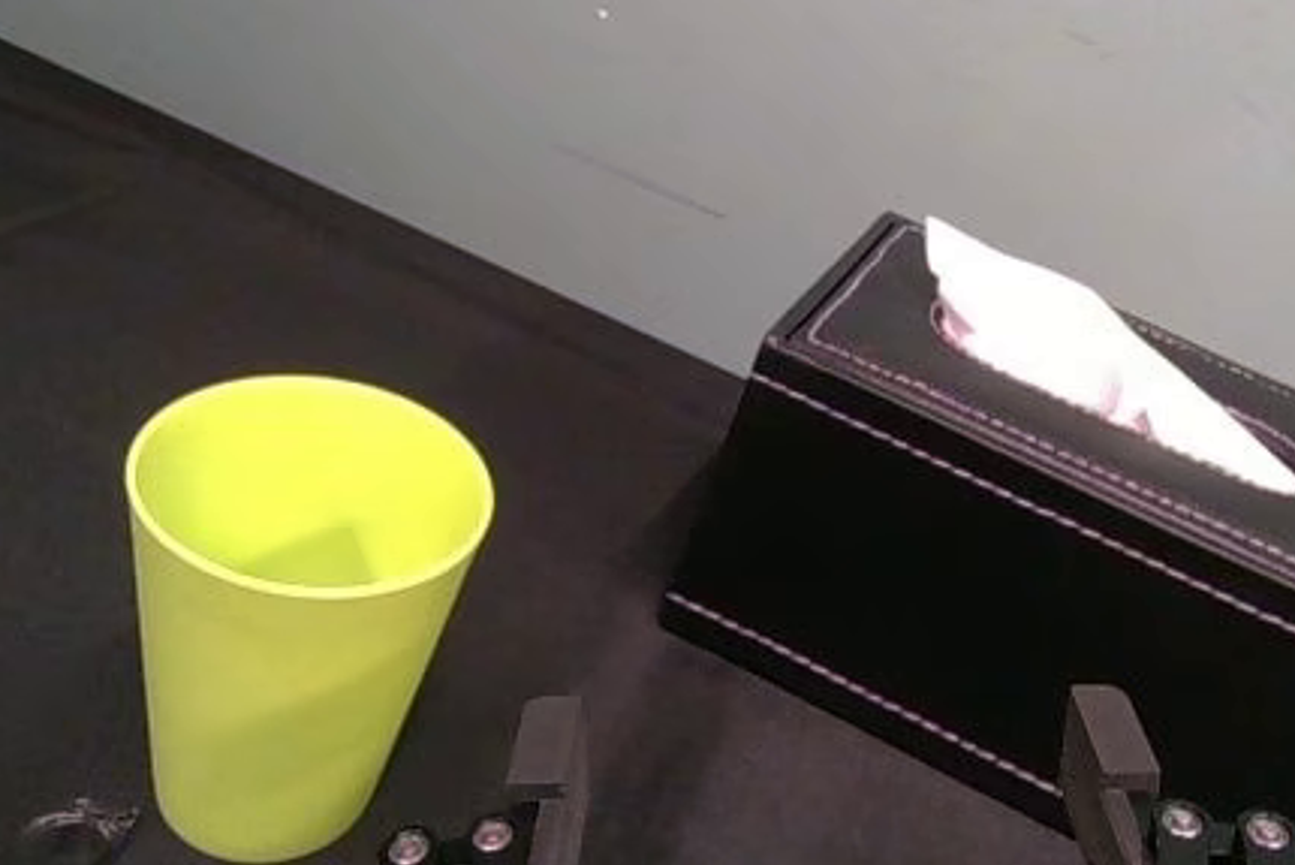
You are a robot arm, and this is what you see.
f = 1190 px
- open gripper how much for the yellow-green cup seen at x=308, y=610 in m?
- roughly 0.055 metres
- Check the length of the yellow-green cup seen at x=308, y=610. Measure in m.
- Probably 0.095 metres.
